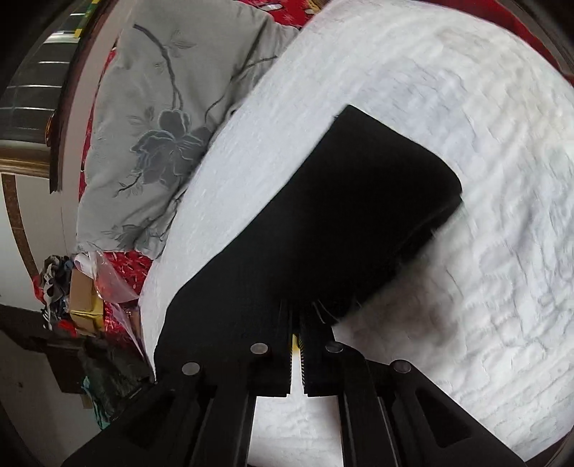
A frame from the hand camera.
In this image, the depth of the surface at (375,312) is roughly 12.9 cm.
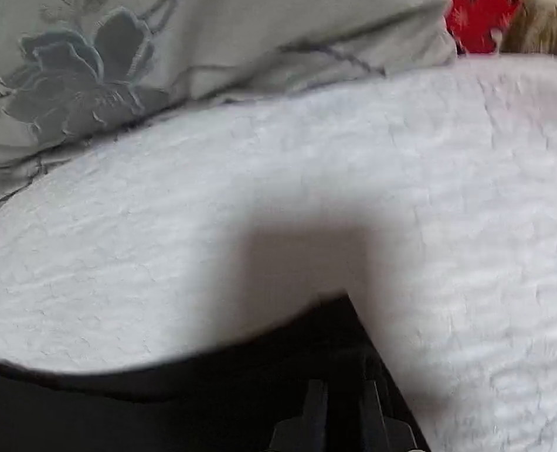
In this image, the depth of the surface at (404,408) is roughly 12.0 cm.
